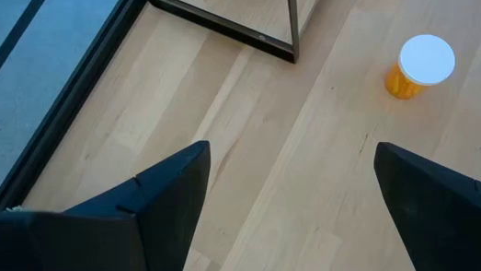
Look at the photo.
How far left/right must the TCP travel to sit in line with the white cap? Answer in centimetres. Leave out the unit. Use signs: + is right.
13.1

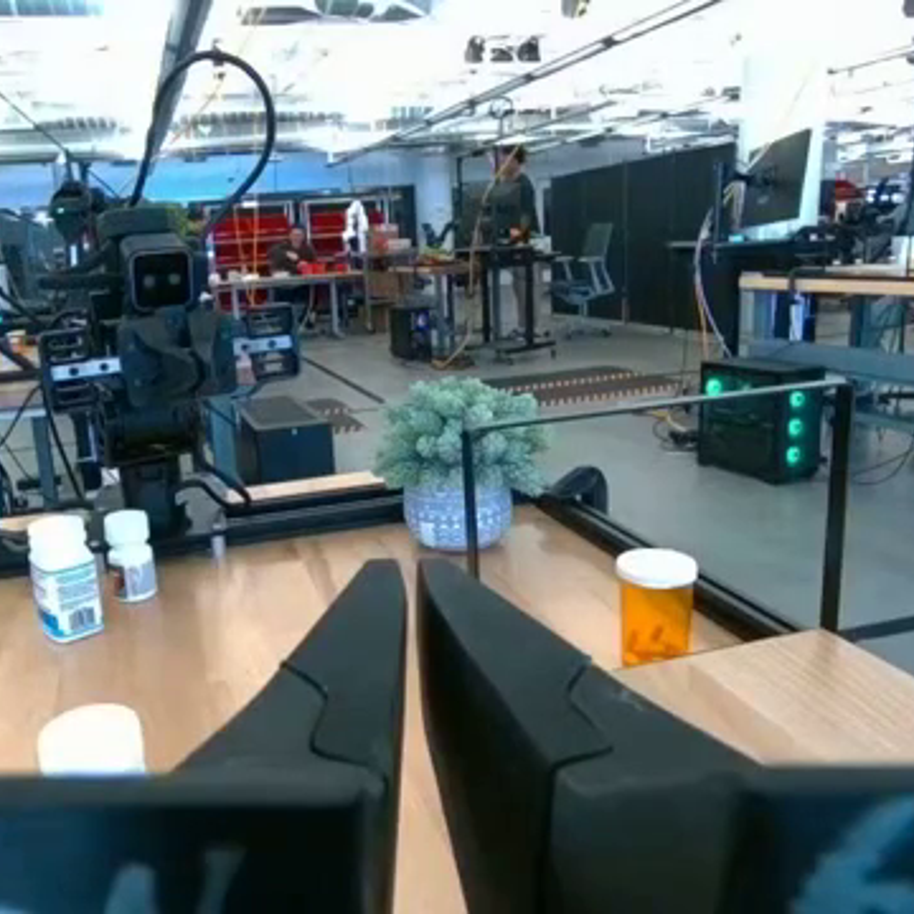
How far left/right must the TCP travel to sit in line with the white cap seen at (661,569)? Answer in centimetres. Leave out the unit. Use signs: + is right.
17.3

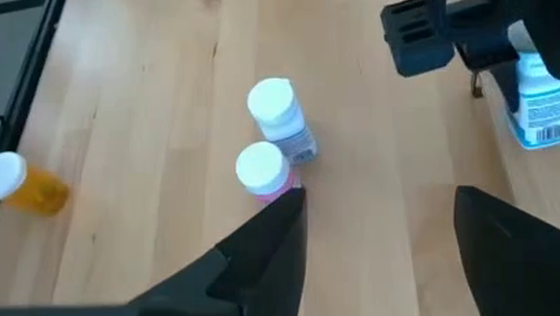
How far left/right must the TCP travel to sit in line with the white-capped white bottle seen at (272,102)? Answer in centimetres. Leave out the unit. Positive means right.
-7.0

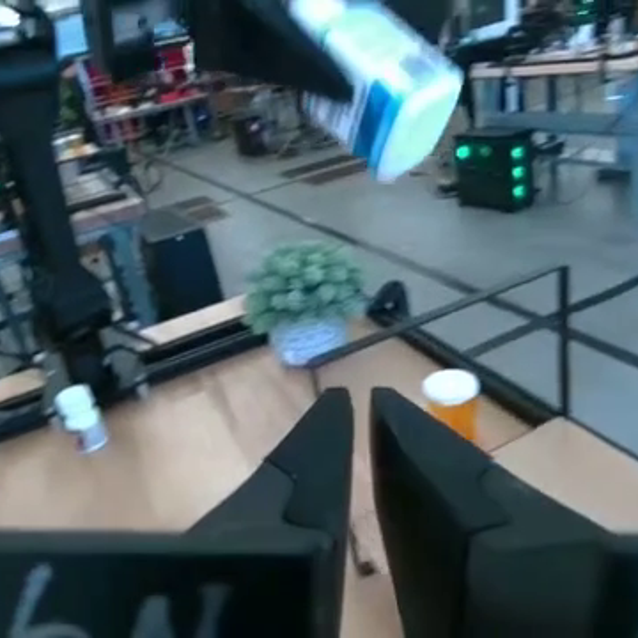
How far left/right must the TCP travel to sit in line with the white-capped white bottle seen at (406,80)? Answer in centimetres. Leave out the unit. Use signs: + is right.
3.0

